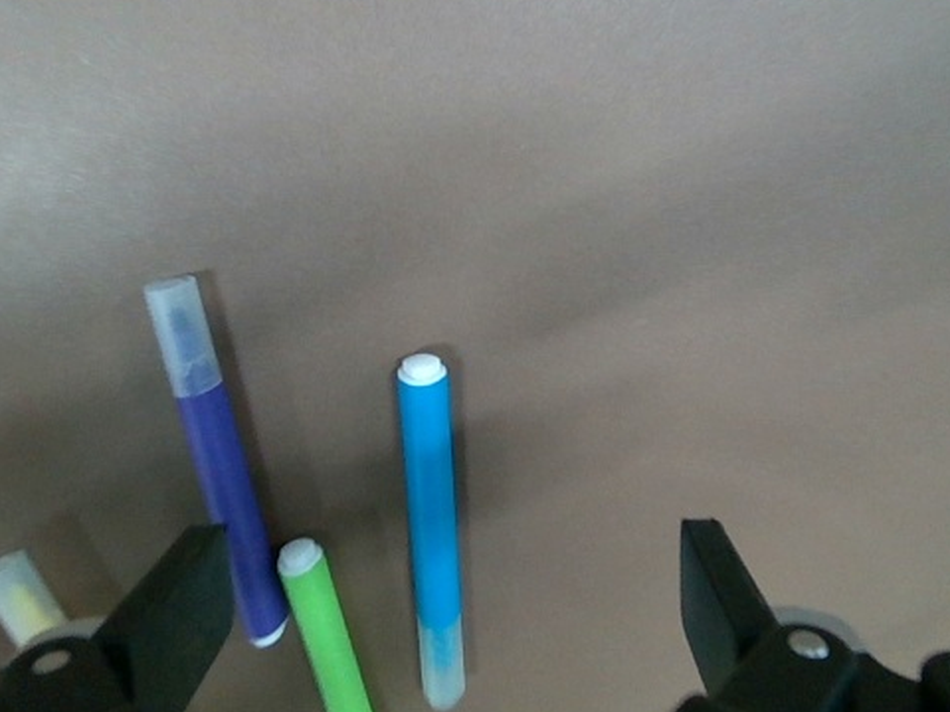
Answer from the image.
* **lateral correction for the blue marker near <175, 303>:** Left.
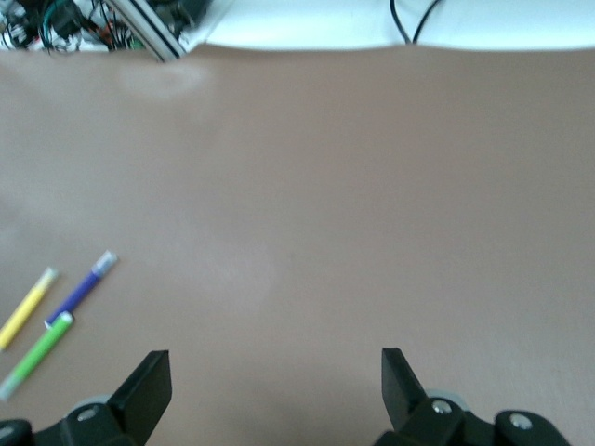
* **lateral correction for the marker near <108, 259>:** Left.
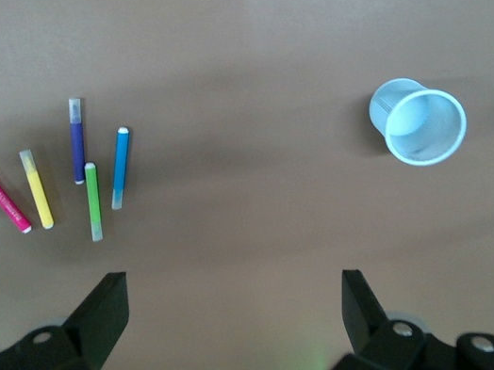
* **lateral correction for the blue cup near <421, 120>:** Right.
